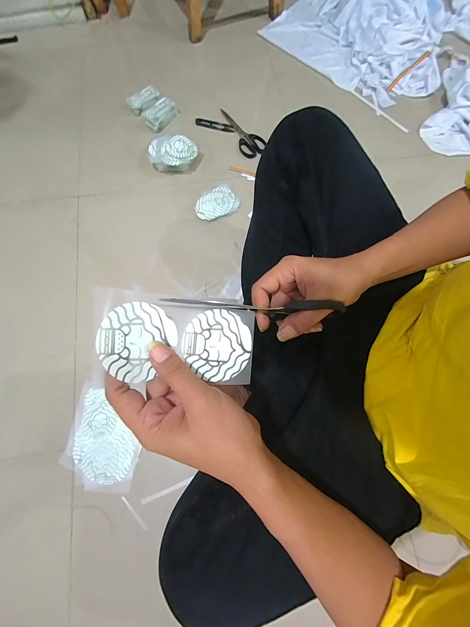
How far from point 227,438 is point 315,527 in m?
0.124

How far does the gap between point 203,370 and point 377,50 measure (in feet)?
3.709

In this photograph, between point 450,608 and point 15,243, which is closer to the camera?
point 450,608

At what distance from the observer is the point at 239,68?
0.821 meters

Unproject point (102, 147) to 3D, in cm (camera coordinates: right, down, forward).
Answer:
(-37.8, -47.4, 73.6)

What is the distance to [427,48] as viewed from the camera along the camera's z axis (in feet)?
2.660

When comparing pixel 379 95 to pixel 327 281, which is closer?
pixel 327 281

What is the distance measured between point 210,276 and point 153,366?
40.3cm

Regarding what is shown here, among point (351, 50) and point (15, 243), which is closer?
point (15, 243)

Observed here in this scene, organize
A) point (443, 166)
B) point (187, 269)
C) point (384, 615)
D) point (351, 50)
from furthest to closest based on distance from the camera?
point (351, 50) > point (443, 166) > point (187, 269) > point (384, 615)

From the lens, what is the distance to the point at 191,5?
29.78 inches

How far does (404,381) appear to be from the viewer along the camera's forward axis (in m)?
0.339

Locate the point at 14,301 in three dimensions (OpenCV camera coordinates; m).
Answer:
(-0.505, -0.027, 0.591)

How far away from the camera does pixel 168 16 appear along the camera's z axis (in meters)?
0.844

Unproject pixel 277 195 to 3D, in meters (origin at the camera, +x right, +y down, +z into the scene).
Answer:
(0.065, -0.180, 0.395)

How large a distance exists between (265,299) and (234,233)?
396mm

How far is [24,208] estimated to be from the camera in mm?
633

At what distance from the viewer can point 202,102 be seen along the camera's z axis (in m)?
0.877

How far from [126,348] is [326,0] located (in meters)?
1.312

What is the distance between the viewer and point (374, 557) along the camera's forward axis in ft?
0.829

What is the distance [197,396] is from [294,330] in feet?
0.397

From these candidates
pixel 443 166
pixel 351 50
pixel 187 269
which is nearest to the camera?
pixel 187 269

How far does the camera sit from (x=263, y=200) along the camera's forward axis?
1.328 ft
